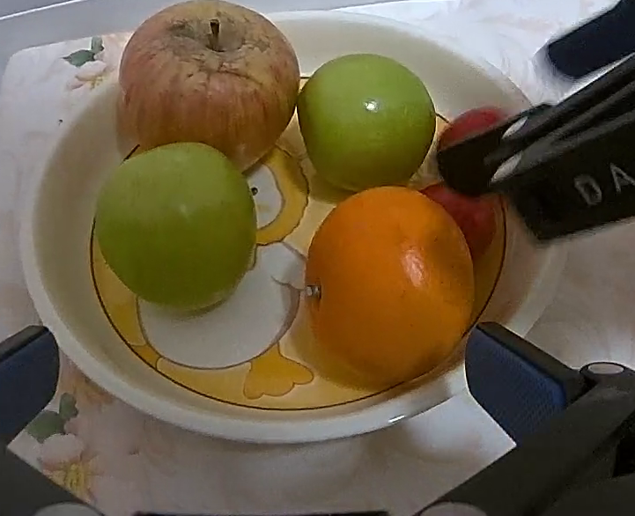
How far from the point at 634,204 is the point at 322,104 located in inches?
5.12

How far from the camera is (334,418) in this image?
179mm

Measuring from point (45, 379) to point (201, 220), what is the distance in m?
0.085

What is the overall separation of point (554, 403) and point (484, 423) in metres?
0.107

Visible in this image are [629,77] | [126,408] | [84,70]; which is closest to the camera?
[629,77]

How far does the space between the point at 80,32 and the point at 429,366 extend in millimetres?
254

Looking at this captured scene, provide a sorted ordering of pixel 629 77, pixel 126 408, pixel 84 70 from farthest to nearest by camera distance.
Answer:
pixel 84 70 > pixel 126 408 > pixel 629 77

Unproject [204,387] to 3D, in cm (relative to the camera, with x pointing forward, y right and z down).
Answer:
(21.4, -3.7, 4.4)

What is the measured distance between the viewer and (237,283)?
239mm

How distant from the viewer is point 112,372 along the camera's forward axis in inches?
7.45

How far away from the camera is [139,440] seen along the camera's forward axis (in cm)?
20.8

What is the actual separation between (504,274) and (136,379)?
128 mm

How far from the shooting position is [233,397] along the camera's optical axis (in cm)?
21.2

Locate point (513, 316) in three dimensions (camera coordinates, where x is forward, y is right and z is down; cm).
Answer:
(19.5, 6.0, 1.9)

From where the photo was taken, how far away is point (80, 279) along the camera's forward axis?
0.759 feet

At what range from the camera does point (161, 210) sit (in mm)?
200

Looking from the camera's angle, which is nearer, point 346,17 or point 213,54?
point 213,54

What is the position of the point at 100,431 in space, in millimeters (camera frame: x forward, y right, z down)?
(210, -72, 61)

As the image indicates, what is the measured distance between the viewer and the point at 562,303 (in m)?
0.232

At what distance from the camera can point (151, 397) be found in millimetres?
183

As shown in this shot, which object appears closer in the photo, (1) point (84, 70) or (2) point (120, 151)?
(2) point (120, 151)

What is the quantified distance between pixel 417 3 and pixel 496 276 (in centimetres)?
18.0

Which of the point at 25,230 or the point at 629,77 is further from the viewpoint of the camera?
the point at 25,230
